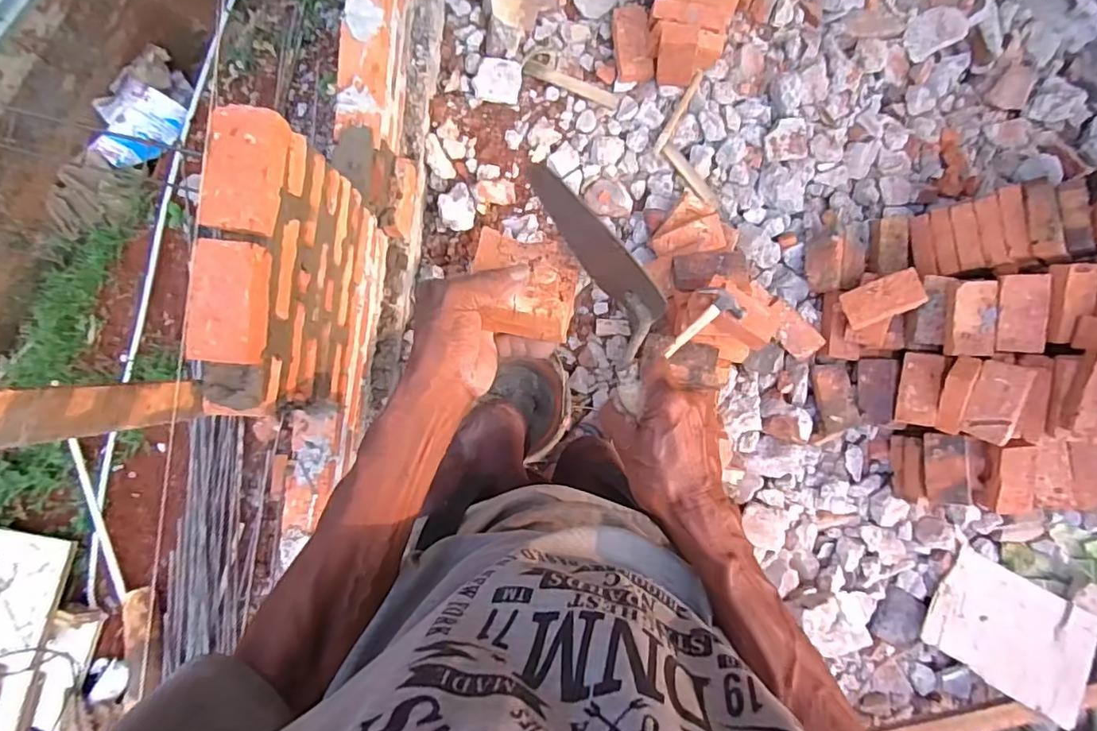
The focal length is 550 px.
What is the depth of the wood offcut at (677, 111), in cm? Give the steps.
Edges: (702, 71), (655, 156)
True span ≈ 23.2 cm
Span in the image = sqrt((702 - 655)^2 + (156 - 71)^2) = 97 px
Depth = focal length * true span / span in the image = 550 * 23.2 / 97 = 131.5 cm
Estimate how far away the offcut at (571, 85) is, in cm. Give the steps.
Edges: (524, 65), (619, 104)
True span ≈ 25.0 cm
Span in the image = sqrt((619 - 524)^2 + (104 - 65)^2) = 103 px
Depth = focal length * true span / span in the image = 550 * 25.0 / 103 = 133.5 cm
